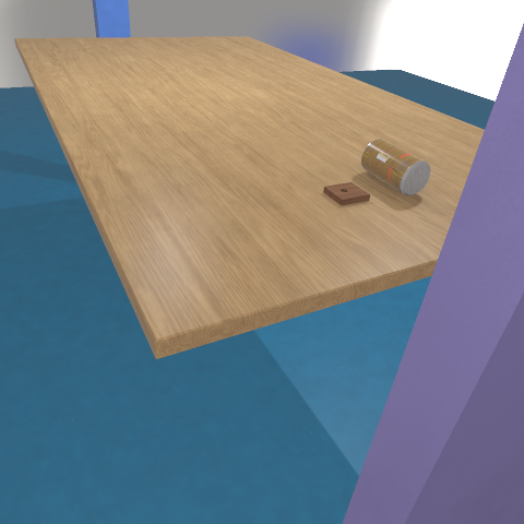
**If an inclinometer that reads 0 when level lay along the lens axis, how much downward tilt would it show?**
34 deg.

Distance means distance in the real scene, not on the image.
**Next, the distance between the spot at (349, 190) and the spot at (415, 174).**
0.117 m.

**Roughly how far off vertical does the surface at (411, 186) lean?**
0 deg.

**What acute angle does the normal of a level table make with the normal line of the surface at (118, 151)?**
0 deg.

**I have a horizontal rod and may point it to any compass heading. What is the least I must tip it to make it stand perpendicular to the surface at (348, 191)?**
88 deg.

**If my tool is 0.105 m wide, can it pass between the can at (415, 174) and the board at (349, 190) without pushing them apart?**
Nope.

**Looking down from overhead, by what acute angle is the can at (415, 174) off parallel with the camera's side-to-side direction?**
64 deg.

